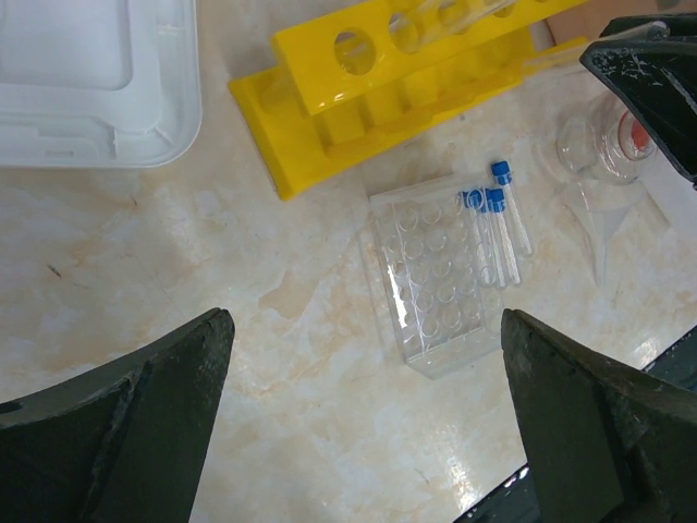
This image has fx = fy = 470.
distance camera to point column 528, row 275 (meters)	0.401
depth order point column 677, row 497 vs point column 313, row 347 - farther	point column 313, row 347
deeper of point column 81, row 124 and point column 687, row 471	point column 81, row 124
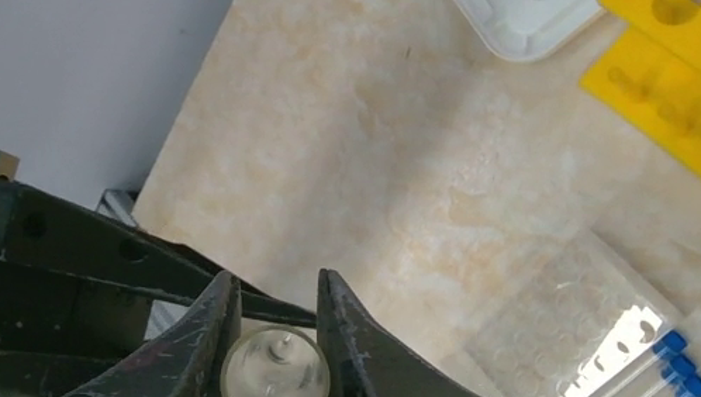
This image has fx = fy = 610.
distance camera to point column 141, row 68 (meters)	0.637
depth order point column 248, row 273 vs point column 209, row 304 - farther	point column 248, row 273
deeper of point column 75, row 369 and point column 99, row 173	point column 99, row 173
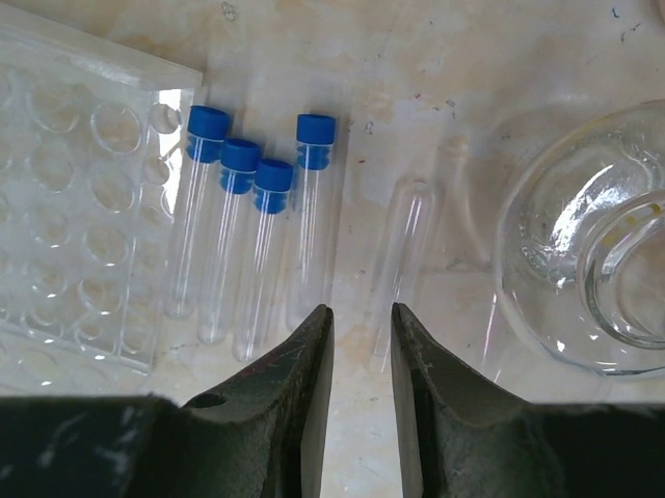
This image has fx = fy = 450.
distance camera to point column 320, row 365 (meters)	0.113
depth order point column 155, row 50 vs point column 388, row 336 - farther	point column 388, row 336
deeper of point column 591, row 311 and point column 245, row 48	point column 245, row 48
